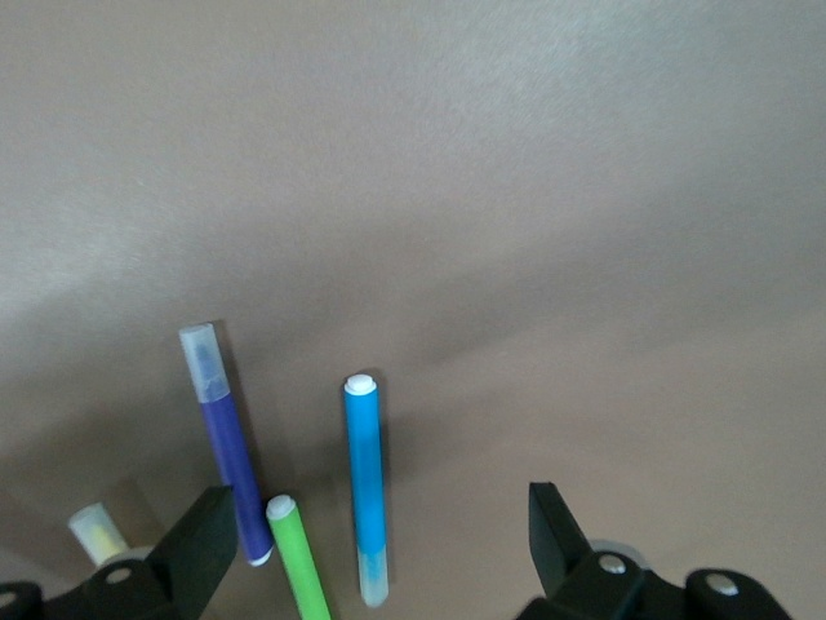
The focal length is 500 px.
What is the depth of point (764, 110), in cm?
21.8
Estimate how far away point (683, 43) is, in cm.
21.0
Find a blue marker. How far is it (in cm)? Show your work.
Position in the image: (199, 341)
Edge pixels: (214, 449), (243, 440)
Span in pixels = √((243 − 214)² + (449 − 440)²) = 30 px
Real span ≈ 1.4 cm
Distance from the camera = focal length × real span ÷ span in pixels = 500 × 1.4 ÷ 30 = 23.3 cm
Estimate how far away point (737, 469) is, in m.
0.268
